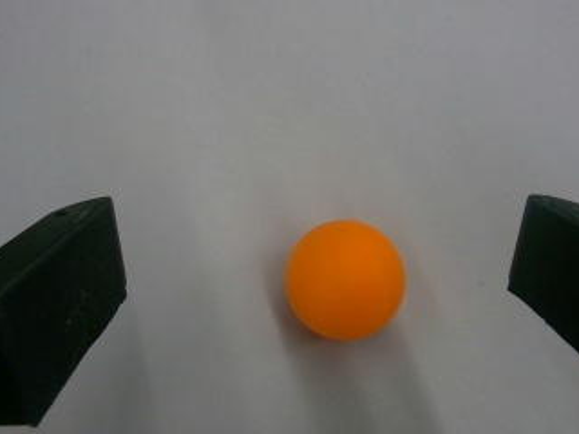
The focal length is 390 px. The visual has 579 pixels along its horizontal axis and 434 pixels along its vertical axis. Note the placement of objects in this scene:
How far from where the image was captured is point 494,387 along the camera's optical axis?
0.143m

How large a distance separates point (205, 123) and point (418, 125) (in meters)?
0.098

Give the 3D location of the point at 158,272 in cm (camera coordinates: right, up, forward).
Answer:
(-5.2, -2.2, 15.5)

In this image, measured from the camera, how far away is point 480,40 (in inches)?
7.82

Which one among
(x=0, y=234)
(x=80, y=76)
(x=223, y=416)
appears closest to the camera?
(x=223, y=416)

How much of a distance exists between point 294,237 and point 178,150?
0.213ft

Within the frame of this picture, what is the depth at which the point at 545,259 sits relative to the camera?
0.081 metres

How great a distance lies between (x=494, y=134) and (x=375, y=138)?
5.5 cm

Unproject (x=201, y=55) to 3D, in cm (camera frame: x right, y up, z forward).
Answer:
(-4.3, 8.0, 19.3)

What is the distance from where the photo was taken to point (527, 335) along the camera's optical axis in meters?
0.149

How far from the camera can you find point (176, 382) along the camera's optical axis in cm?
14.1

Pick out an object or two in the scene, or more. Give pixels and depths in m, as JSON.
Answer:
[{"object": "ball", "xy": [346, 279], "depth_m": 0.122}]

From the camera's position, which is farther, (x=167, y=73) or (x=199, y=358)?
(x=167, y=73)

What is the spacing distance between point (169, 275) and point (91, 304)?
8.0 cm

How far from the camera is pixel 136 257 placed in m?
0.157

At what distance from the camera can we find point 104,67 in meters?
0.190

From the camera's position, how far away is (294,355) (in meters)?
0.145

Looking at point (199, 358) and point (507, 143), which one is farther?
point (507, 143)
